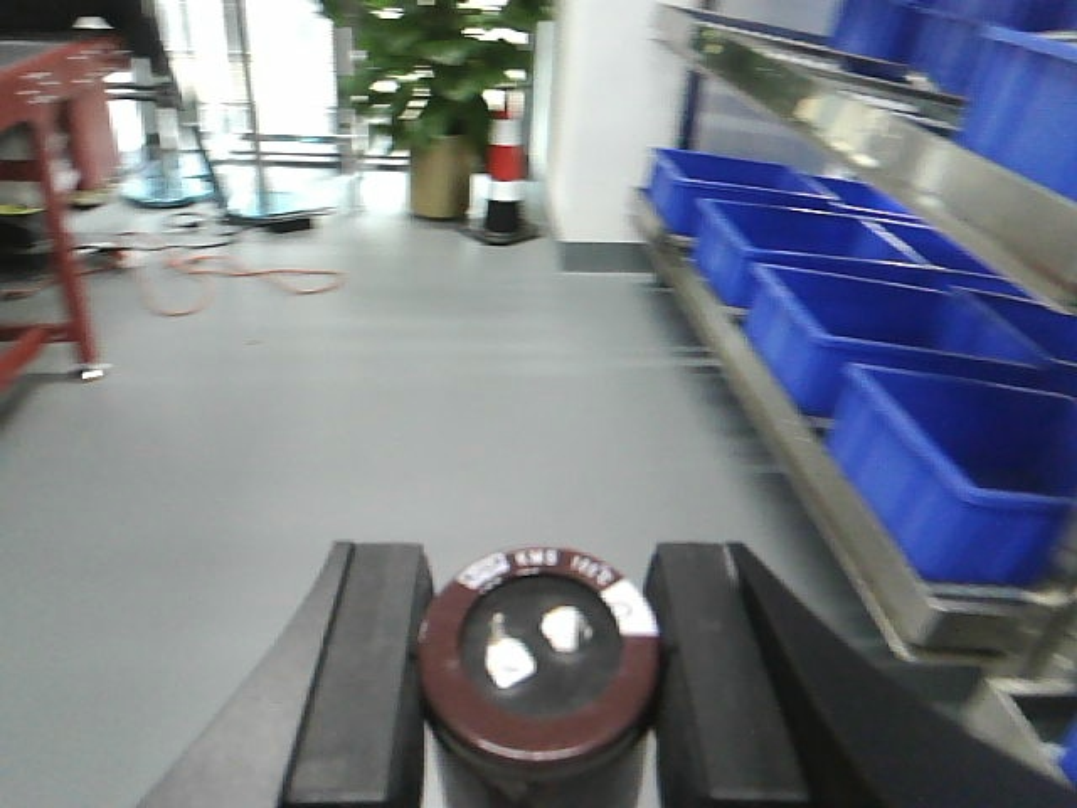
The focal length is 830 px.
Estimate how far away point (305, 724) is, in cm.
8.1
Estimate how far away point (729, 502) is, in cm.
188.0
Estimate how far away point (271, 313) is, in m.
2.636
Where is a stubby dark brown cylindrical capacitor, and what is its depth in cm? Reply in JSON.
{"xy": [535, 640], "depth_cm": 10.0}
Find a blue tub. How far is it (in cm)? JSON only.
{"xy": [899, 438], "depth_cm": 112.9}
